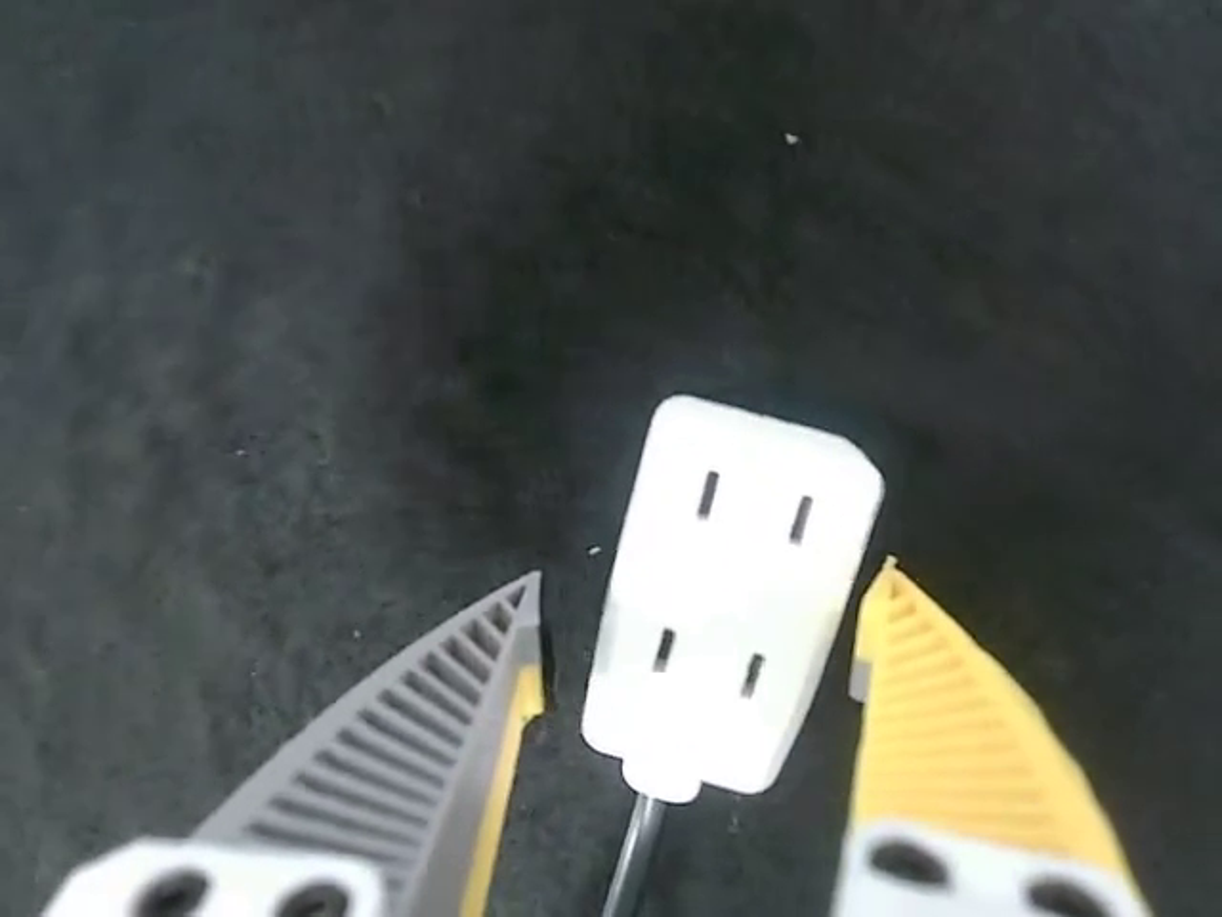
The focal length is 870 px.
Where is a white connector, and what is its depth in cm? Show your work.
Location: (753, 507)
Endpoints: (674, 801), (776, 421)
Size in the image = √((776 − 674)² + (801 − 421)²) = 393 px
Real size ≈ 5.5 cm
Depth = focal length × real size / size in the image = 870 × 5.5 / 393 = 12.2 cm
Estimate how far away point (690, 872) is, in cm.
14.8
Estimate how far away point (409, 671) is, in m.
0.103
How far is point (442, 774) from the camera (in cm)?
8.7
